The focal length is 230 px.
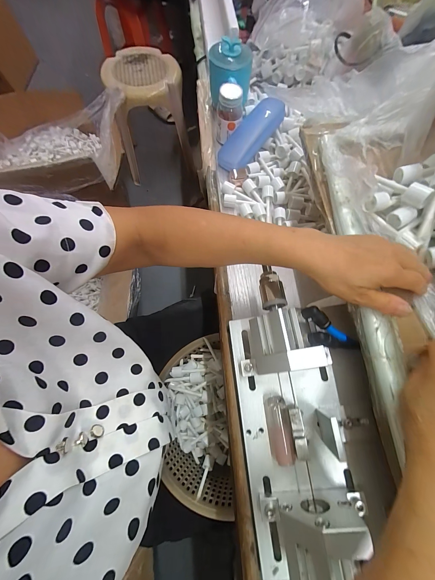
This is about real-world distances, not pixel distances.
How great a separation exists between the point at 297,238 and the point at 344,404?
20.0 centimetres

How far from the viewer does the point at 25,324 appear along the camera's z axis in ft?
0.586

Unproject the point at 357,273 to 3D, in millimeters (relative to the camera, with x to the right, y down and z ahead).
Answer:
(128, -14, 207)

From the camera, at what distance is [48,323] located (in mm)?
184

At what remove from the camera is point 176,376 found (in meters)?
0.480

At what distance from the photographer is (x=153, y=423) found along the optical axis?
21.1 cm

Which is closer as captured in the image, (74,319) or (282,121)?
(74,319)

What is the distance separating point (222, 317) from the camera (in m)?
0.341

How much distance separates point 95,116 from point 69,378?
3.975 feet

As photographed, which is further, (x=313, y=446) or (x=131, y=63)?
(x=131, y=63)

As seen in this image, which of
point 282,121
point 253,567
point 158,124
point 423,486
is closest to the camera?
point 423,486

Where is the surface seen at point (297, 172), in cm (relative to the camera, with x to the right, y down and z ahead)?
(14.7, -21.2, 42.8)

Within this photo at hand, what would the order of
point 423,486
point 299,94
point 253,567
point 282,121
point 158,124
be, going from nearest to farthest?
point 423,486, point 253,567, point 299,94, point 282,121, point 158,124

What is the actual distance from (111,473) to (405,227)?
0.374 metres

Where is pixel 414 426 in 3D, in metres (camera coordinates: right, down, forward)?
(0.145, 0.101, 0.159)

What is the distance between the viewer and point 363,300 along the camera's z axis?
21.5 centimetres

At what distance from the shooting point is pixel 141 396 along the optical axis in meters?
0.218

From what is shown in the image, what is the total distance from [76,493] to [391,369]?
270 mm

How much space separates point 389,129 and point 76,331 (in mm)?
429

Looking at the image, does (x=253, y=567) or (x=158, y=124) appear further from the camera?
(x=158, y=124)

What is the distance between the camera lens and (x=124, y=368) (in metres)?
0.230

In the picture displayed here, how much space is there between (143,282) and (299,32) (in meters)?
0.949

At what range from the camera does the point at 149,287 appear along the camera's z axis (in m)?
1.127
